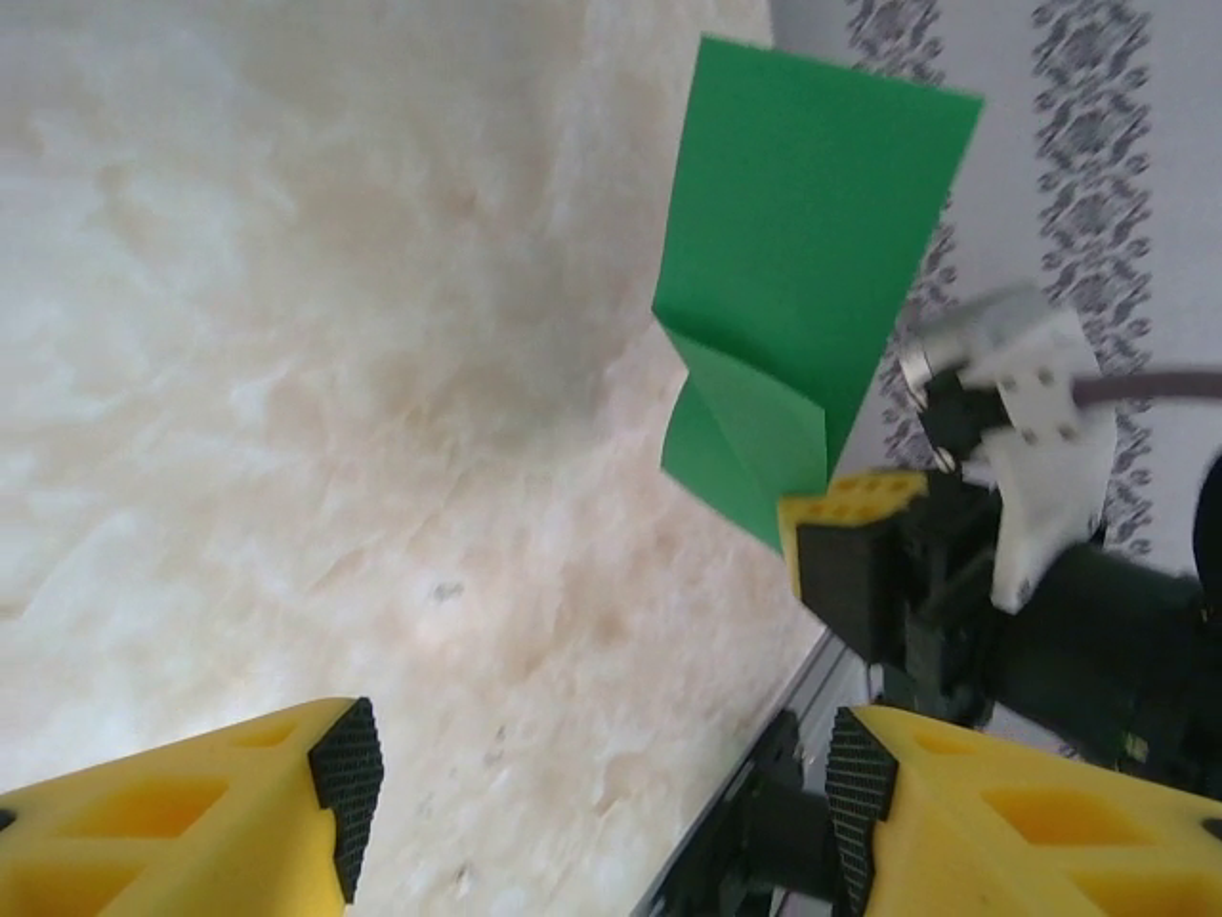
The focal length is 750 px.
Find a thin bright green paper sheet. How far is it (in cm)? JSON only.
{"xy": [816, 170], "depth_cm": 24.2}
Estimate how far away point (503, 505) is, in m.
0.317
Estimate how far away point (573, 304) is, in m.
0.361
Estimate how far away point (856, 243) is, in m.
0.241
